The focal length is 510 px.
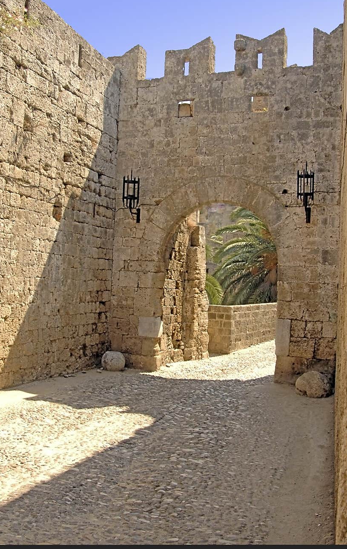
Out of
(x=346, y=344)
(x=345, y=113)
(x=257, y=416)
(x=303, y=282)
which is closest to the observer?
(x=346, y=344)

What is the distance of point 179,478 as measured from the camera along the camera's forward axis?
3903 millimetres

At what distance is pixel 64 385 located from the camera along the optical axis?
7.05 m

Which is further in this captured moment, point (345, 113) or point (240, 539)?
point (345, 113)

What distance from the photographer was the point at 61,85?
24.8 feet

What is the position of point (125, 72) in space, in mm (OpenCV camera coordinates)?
(-862, -3613, 9150)

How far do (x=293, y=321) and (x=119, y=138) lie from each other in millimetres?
4434

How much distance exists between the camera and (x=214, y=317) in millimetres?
11877

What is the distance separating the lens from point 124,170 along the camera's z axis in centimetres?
905

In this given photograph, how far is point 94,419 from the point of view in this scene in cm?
553

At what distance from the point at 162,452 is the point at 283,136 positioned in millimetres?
5462

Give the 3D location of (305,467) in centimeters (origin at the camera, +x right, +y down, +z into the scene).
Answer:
(109, 160, 420)

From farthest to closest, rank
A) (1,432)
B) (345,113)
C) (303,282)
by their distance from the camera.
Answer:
(303,282) → (1,432) → (345,113)

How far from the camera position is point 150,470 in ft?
13.3

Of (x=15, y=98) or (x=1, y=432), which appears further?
(x=15, y=98)

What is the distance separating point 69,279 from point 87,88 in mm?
3107

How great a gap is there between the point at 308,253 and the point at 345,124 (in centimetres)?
429

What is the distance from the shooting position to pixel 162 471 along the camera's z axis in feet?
13.3

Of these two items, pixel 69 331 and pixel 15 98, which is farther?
pixel 69 331

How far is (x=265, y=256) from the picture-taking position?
15.5 m

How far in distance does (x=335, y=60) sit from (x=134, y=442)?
20.9ft

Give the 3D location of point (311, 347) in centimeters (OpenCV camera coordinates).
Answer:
(205, 109, 752)

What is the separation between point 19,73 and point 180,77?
10.1ft
